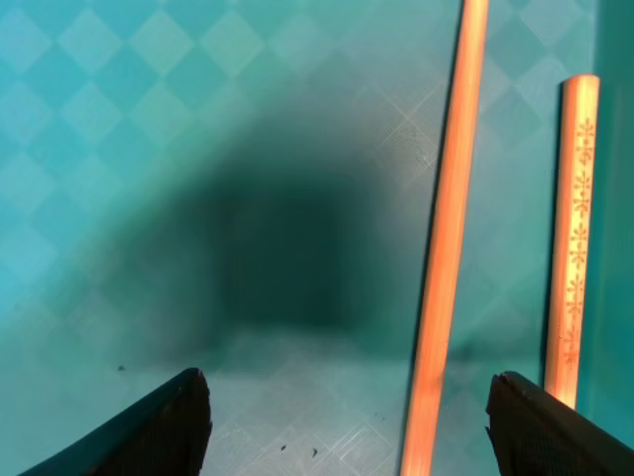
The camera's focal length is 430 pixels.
How far off is the spot at pixel column 324, row 390 from whoever took this picture?
[1] 0.114 m
[2] 0.057 m
1
Quick one: depth of the spot at pixel column 16, row 107?
[1] 0.071 m
[2] 0.114 m
2
Please tell me the depth of the spot at pixel column 330, row 25 as seen from the camera.
[1] 0.051 m
[2] 0.225 m
[3] 0.107 m
[4] 0.024 m
3
From this vantage point, how far off is the spot at pixel column 598, row 177?
[1] 0.102 m
[2] 0.048 m
1
please estimate depth for the spot at pixel column 601, row 119
[1] 0.148 m
[2] 0.101 m
[3] 0.217 m
2
The spot at pixel column 497, row 233 is how far from the camera?
[1] 0.108 m
[2] 0.153 m
1
How far does the camera sit from the spot at pixel column 245, row 274?
[1] 0.114 m
[2] 0.072 m
1
